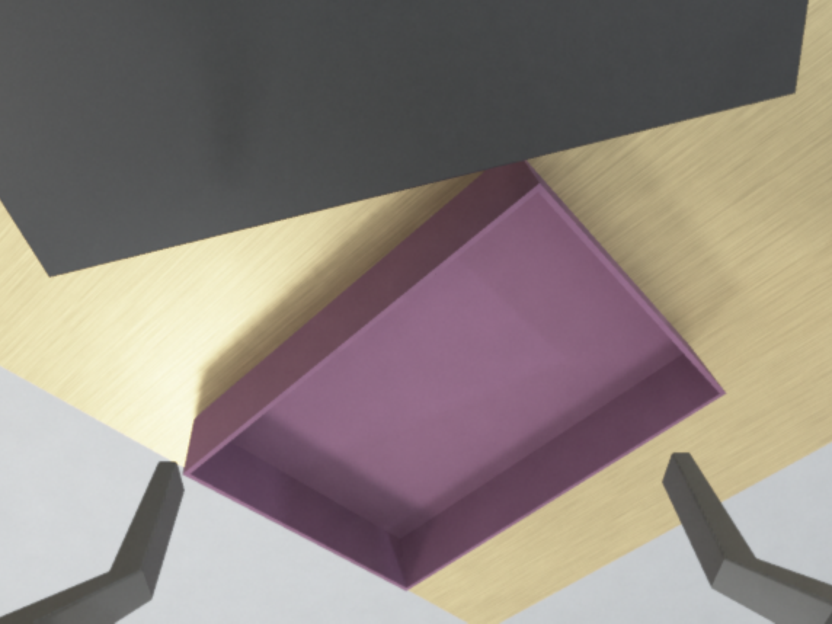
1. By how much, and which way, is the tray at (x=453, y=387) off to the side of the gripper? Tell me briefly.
About 0.9 in right, I think.
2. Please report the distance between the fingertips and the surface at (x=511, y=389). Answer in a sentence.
That's about 5.9 in.
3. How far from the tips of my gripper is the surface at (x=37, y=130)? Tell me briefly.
approx 4.4 in
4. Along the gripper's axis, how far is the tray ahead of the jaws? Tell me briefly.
About 4.4 in, forward only.
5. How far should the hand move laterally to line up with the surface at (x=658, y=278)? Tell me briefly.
For the surface at (x=658, y=278): 4.1 in right.
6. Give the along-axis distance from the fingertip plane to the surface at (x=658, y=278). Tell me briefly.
Still 4.8 in.
